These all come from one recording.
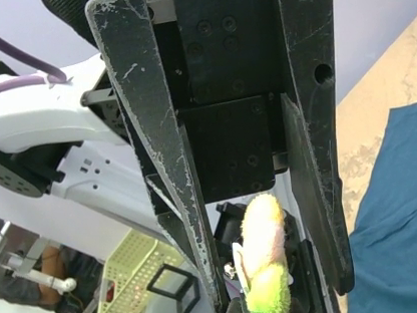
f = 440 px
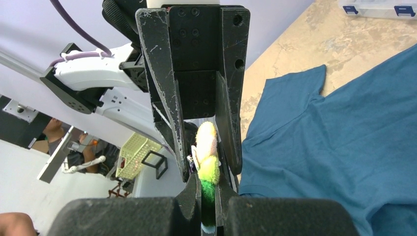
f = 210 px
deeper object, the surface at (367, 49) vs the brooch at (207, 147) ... The surface at (367, 49).
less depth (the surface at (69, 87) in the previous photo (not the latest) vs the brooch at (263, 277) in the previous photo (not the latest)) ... The brooch at (263, 277) in the previous photo (not the latest).
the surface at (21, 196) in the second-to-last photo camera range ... 111.9 cm.
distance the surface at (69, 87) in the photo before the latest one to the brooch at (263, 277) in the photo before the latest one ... 31.0 cm.
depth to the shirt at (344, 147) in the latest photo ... 35.4 cm.
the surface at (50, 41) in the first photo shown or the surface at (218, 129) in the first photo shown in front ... The surface at (218, 129) in the first photo shown.
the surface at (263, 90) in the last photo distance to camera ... 61.8 cm.
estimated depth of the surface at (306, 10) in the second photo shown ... 65.0 cm.
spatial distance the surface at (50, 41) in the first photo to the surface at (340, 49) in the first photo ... 47.9 cm.
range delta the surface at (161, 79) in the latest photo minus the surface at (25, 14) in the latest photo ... -47.8 cm.
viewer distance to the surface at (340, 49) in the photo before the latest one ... 74.0 cm.
